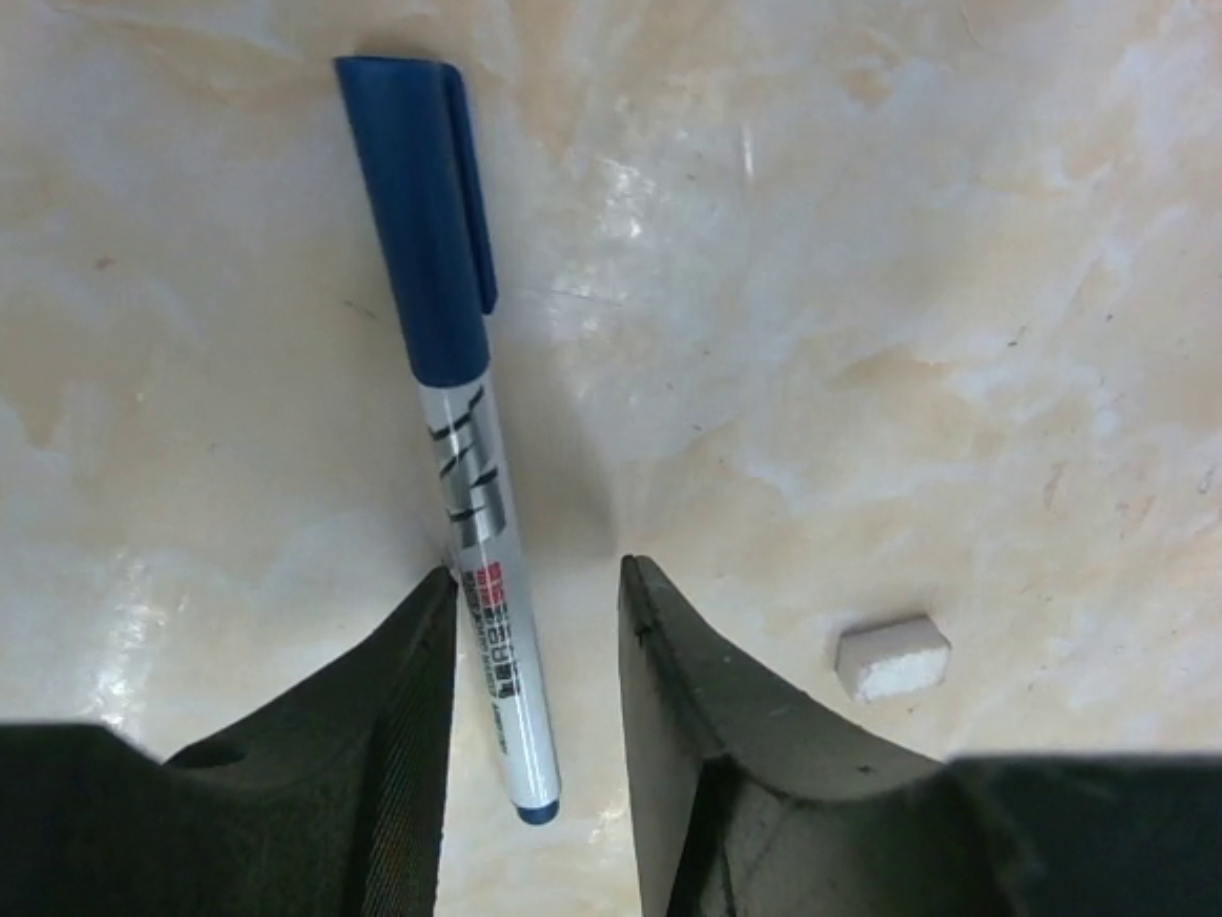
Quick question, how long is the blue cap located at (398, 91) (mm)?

42

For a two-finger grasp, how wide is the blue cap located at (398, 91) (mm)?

14

